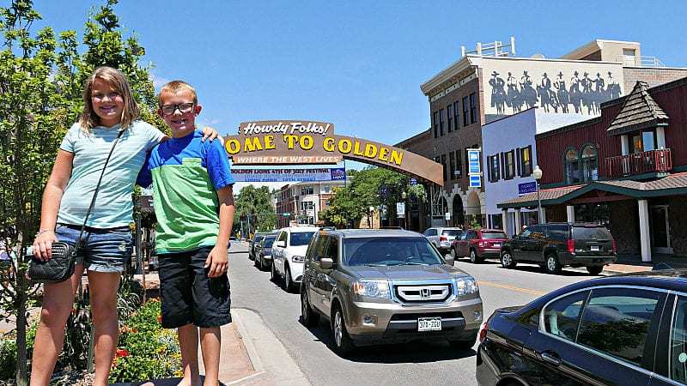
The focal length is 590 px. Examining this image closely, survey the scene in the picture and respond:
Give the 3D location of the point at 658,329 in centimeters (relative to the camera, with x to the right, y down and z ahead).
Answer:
(164, 72, 308)

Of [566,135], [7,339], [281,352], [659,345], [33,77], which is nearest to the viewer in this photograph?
[659,345]

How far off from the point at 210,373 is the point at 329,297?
4608 millimetres

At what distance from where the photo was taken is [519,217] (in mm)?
34438

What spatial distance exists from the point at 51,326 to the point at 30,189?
172cm

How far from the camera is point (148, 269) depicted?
24672 millimetres

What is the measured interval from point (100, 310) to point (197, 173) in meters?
1.06

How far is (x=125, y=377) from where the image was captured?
5508 millimetres

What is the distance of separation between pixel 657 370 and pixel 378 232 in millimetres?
6417

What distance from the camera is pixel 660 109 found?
24.6 metres

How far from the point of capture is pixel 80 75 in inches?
214

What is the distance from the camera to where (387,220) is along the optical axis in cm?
6175

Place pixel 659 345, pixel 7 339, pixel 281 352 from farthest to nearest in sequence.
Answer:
pixel 281 352
pixel 7 339
pixel 659 345

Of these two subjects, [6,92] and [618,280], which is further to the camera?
[6,92]

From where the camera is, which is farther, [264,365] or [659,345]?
[264,365]

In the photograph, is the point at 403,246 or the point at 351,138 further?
the point at 351,138

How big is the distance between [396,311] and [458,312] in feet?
2.63

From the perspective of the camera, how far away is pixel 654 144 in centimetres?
2492

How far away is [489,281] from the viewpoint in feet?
58.3

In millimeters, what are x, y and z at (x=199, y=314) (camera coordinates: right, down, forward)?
(-923, 779, 3785)

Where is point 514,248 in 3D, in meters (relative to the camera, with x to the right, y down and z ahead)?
(6.65, 2.15, 22.92)

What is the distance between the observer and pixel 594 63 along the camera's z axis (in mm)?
43781

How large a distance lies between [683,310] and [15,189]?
15.7ft
